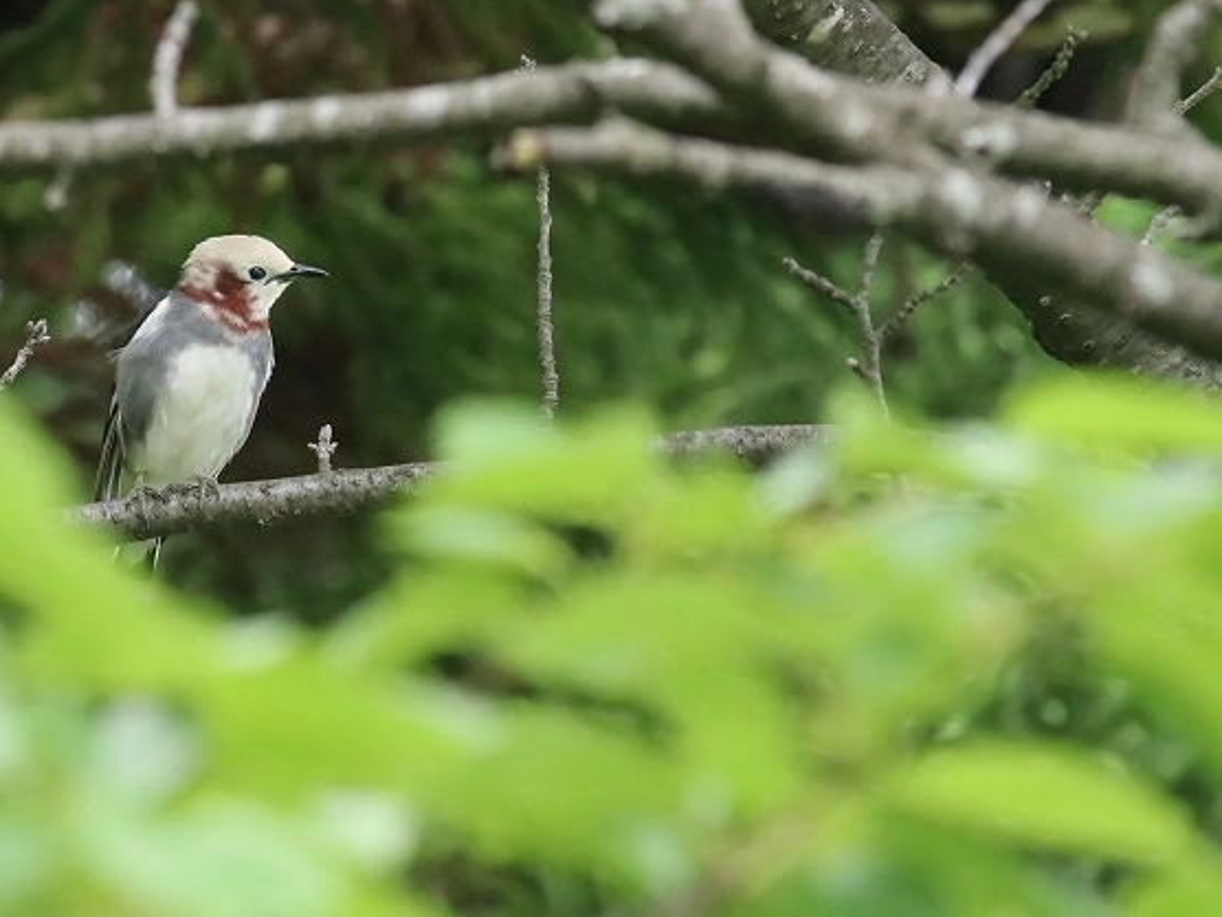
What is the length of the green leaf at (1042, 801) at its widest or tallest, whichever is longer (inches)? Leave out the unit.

3.1

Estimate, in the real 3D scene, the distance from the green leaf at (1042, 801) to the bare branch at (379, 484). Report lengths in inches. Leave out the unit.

25.2

